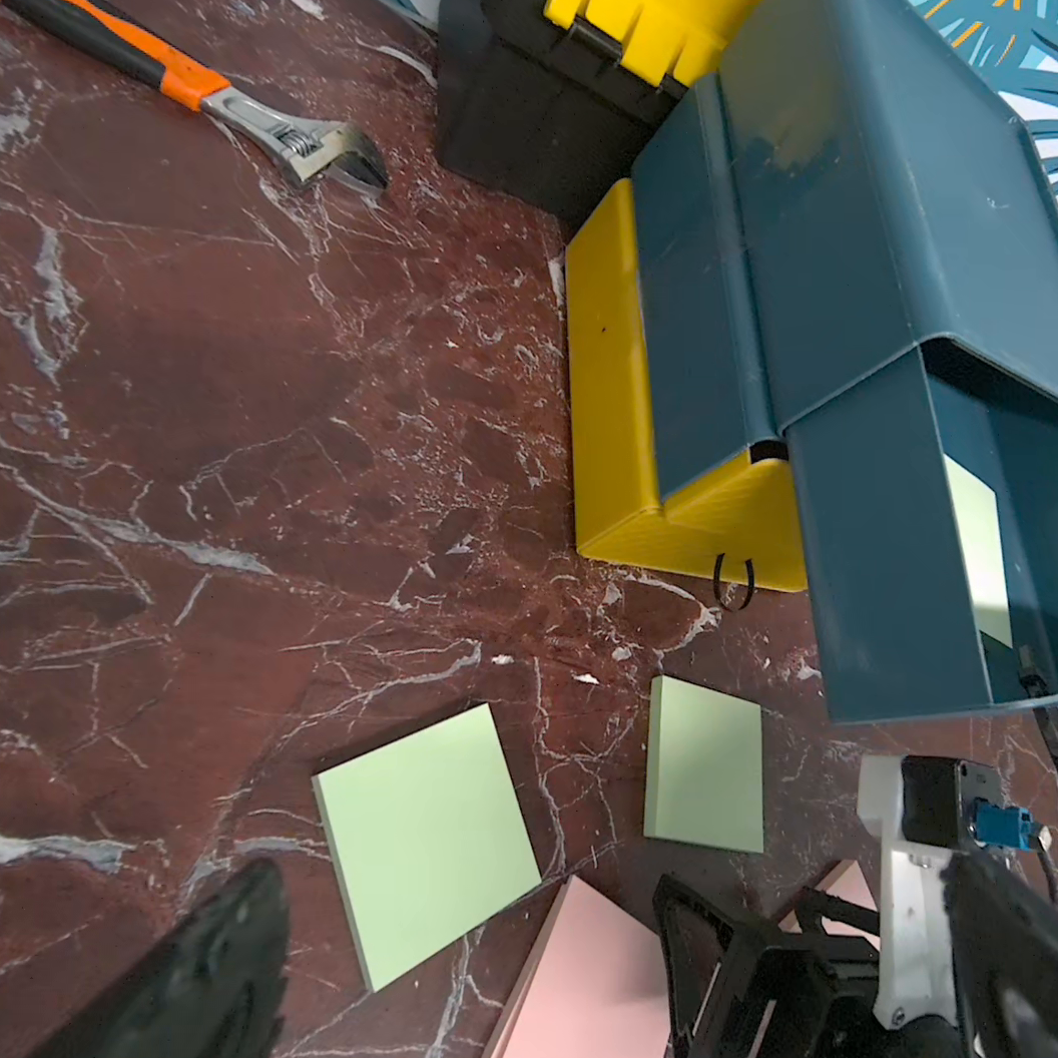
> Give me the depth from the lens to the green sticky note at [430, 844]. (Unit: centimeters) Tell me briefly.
Depth: 28.0 centimeters.
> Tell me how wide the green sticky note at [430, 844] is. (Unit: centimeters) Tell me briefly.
roughly 7.8 centimeters
